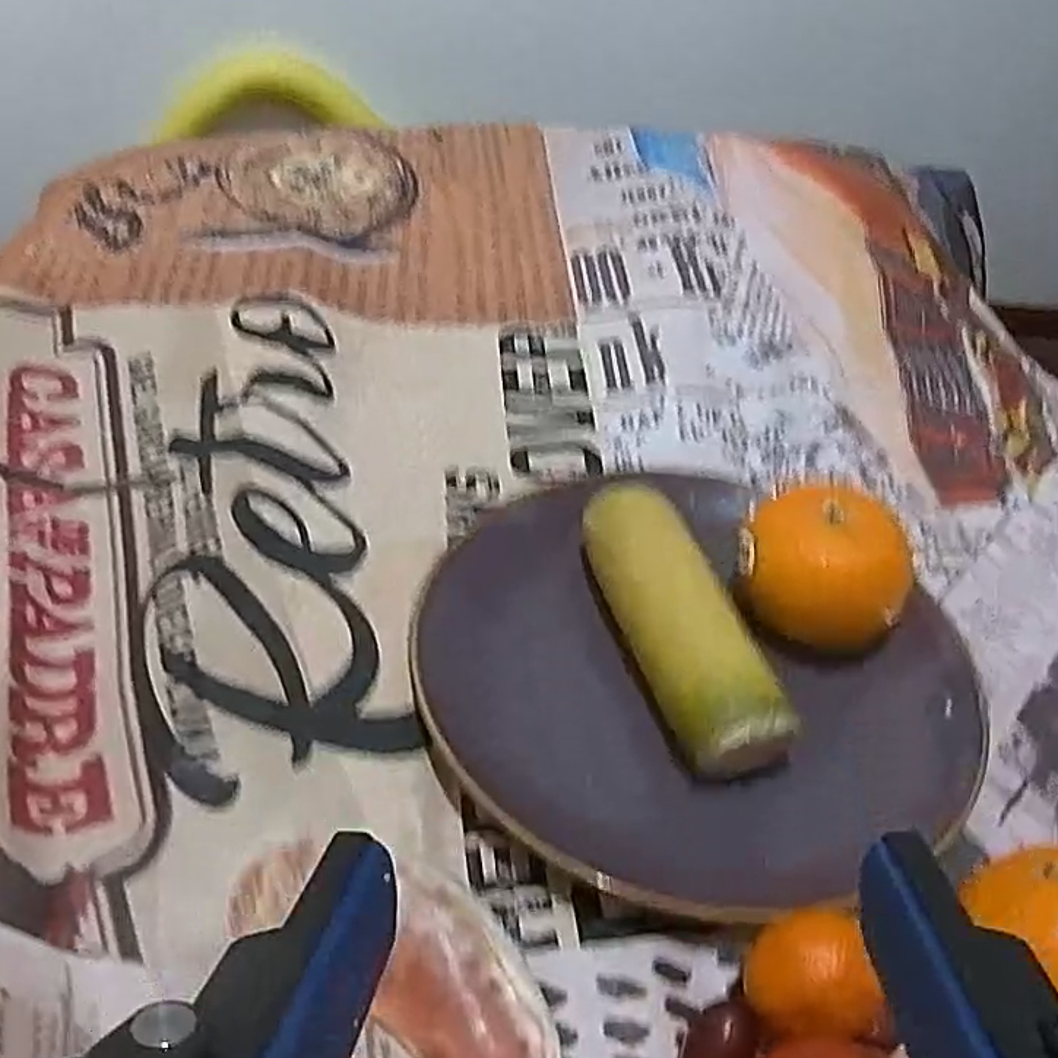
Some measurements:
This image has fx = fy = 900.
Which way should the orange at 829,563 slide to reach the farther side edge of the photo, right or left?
Left.

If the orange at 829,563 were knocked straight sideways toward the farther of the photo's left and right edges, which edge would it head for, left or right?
Left.

